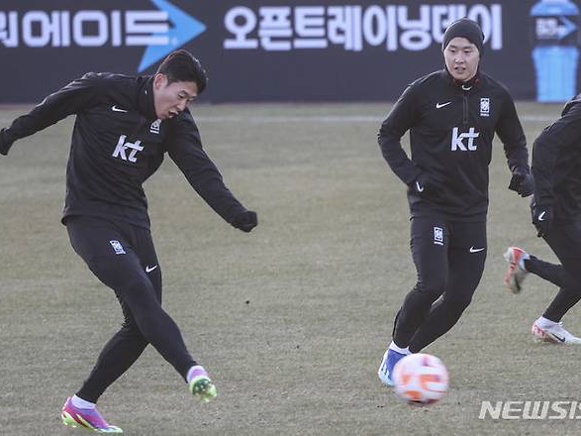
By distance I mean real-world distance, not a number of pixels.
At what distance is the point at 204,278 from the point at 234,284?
27.3 inches

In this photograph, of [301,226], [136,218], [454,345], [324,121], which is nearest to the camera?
[136,218]

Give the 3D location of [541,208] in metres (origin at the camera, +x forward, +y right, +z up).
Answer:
(16.75, 1.65, 0.06)

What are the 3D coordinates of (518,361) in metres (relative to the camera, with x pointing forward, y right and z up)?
(17.81, 1.59, -1.00)

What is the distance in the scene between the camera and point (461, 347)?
734 inches

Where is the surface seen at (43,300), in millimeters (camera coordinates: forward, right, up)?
(22452, -2183, -729)

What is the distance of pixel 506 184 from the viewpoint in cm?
3544

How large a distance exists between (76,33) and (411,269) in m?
30.6

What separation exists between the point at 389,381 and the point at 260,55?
3862 cm

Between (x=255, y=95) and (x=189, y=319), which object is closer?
(x=189, y=319)

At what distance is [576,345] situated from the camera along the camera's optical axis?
18.7m

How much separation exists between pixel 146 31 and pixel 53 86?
2.39 meters

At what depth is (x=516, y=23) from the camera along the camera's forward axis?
175 ft

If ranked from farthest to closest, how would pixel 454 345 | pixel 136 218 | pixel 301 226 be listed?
pixel 301 226 → pixel 454 345 → pixel 136 218

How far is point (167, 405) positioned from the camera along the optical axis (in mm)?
15742

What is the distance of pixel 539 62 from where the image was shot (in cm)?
5378

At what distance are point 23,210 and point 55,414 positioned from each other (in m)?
17.0

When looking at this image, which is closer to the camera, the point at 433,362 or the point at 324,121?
the point at 433,362

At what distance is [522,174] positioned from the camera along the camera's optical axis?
16173 millimetres

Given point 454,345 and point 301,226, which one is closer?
point 454,345

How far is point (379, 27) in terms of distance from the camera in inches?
2125

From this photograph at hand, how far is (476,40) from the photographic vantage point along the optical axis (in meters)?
16.0

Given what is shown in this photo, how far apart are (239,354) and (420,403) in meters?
3.73
